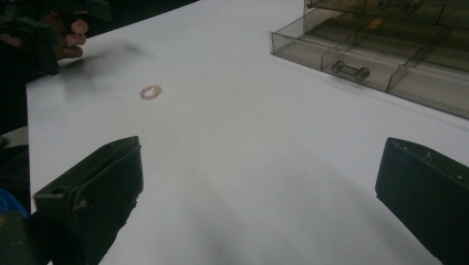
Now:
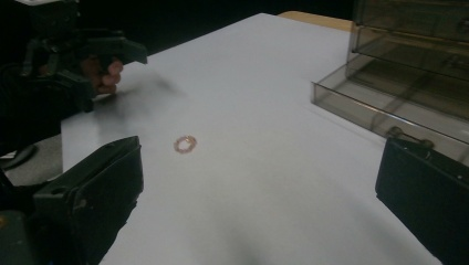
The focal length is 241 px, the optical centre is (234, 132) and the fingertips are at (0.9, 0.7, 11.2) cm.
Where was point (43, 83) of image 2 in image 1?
[1, 29]
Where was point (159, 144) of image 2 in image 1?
[125, 93]
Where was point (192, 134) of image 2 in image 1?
[157, 84]
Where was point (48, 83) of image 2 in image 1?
[6, 30]
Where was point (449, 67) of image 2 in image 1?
[384, 8]
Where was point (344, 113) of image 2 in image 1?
[299, 59]
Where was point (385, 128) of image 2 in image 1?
[331, 64]
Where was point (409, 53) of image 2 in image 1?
[354, 0]
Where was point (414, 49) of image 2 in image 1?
out of view
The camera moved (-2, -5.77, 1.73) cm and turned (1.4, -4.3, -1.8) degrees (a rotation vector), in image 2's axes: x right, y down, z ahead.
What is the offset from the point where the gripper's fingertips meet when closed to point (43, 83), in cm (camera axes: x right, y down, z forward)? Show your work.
In image 1: (1, 29)
Lens distortion: small
Without the rotation = (1, 29) rotated by (-1.4, 4.3, 1.8) degrees = (39, 36)
Disparity in y = 36 - 83 = -47 px
Pixels from centre = 36 - 132 = -96 px
Depth = (focal length * move down - pixels from centre * move ahead) / disparity = (241 * (-5.77) - (-96) * 1.73) / (-47) = (-1390.57 - (-166.08)) / (-47) = -1224.49 / (-47) = 26.1 cm
Right of the camera ≈ -20.9 cm
Down from the camera ≈ -5.3 cm
From the fingertips = (right, down, depth) - fingertips = (-20.9, -5.3, 26.1) - (0.9, 0.7, 11.2) = (-21.8, -6.0, 14.9) cm
Would closing now pinch that exact spot? no
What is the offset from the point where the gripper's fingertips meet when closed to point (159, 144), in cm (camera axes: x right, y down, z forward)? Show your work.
In image 1: (125, 93)
Lens distortion: small
Without the rotation = (125, 93) rotated by (-1.4, 4.3, 1.8) degrees = (148, 97)
Disparity in y = 97 - 144 = -47 px
Pixels from centre = 97 - 132 = -35 px
Depth = (focal length * move down - pixels from centre * move ahead) / disparity = (241 * (-5.77) - (-35) * 1.73) / (-47) = (-1390.57 - (-60.55)) / (-47) = -1330.02 / (-47) = 28.3 cm
Right of the camera = (x - centre x) * depth / focal length = (159 - 234) * 28.3 / 241 = -8.8 cm
Down from the camera = (y - centre y) * depth / focal length = (144 - 132) * 28.3 / 241 = 1.4 cm
From the fingertips = (right, down, depth) - fingertips = (-8.8, 1.4, 28.3) - (0.9, 0.7, 11.2) = (-9.7, 0.7, 17.1) cm
Would closing now pinch that exact spot? no
